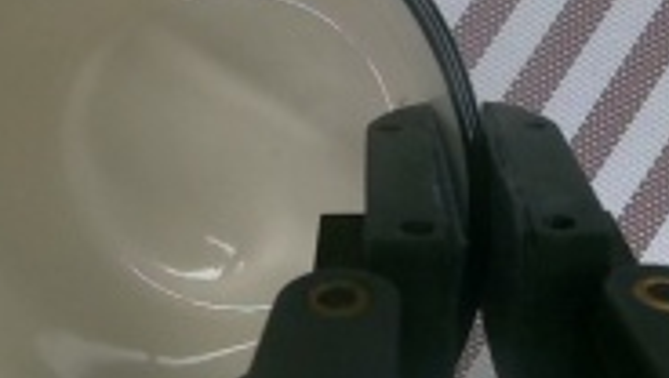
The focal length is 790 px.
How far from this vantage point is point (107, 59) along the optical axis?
129 millimetres

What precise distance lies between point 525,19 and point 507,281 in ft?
0.51

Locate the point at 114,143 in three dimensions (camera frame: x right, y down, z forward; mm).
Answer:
(-37, -8, 135)

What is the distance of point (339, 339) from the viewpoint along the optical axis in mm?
66

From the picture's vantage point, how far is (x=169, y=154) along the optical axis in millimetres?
139

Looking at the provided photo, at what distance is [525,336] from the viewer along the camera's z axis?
79mm

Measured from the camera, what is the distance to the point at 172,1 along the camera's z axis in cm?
12.2

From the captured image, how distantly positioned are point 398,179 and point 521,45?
148 millimetres

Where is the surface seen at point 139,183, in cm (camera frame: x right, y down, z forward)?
(-3.3, -0.1, 13.9)

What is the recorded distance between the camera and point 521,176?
8.7 cm

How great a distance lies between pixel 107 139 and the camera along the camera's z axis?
0.14 meters

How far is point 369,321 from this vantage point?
0.07 metres

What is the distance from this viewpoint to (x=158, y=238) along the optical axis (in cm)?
14.3

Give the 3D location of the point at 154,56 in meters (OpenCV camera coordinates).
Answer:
(-0.030, -0.022, 0.132)

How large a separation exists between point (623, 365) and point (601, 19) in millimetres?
173
